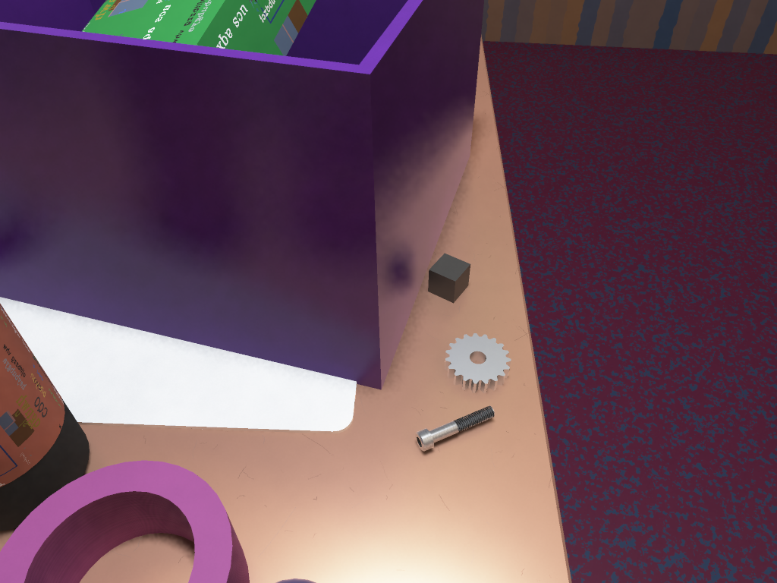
The distance separating the block at (x=448, y=278) and the gear at (x=476, y=372) is roughly 8.0 cm.
In camera coordinates, the block at (x=448, y=278) has a depth of 45.5 cm.
As the crow flies, the bolt at (x=451, y=427) to the surface at (x=760, y=269) is 153.3 cm.
From the viewpoint of this photo, the bolt at (x=451, y=427) is 37.9 cm away.
